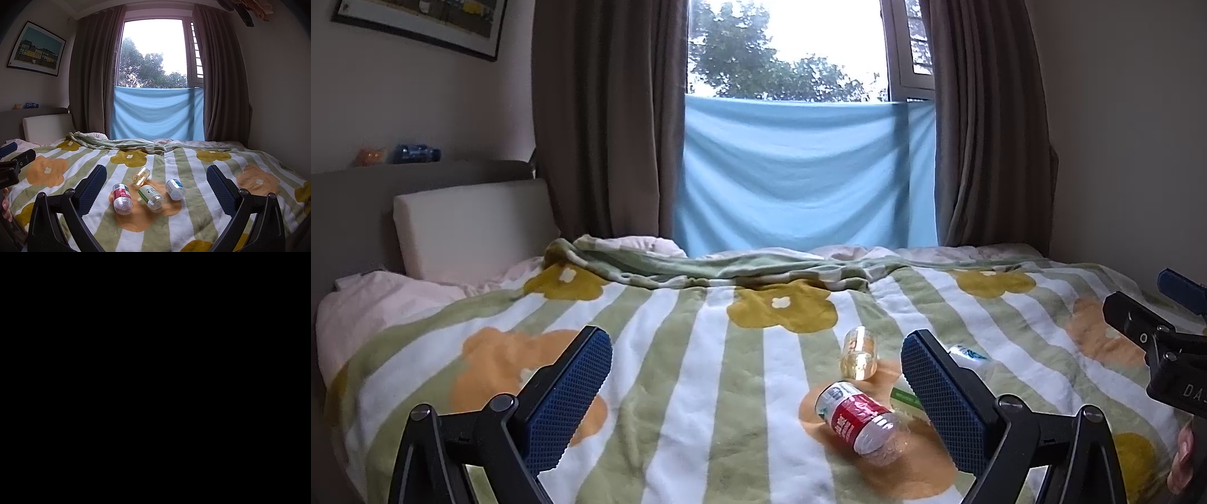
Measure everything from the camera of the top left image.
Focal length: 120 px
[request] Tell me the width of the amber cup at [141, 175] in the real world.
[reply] 2.2 in
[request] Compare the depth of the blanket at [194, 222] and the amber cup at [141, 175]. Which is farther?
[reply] The amber cup
